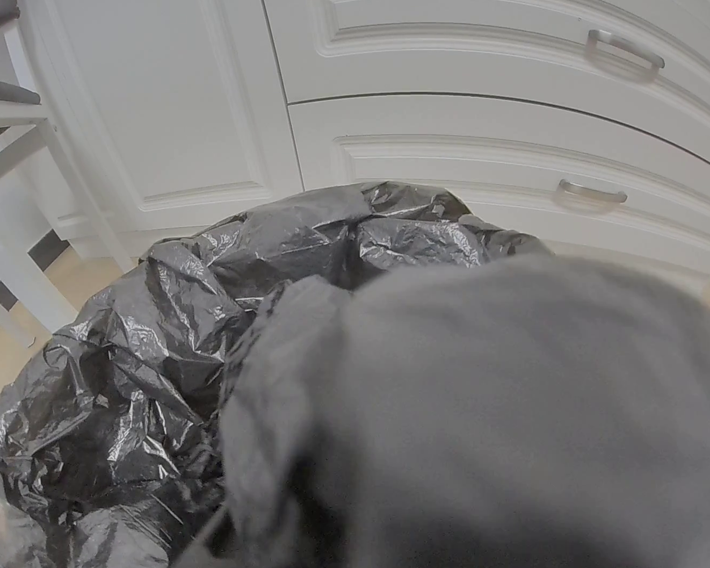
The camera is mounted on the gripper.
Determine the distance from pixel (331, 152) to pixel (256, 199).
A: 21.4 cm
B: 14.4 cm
B
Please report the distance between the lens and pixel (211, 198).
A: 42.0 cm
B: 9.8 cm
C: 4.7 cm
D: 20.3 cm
A
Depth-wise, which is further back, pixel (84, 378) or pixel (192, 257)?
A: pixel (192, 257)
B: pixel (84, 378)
A
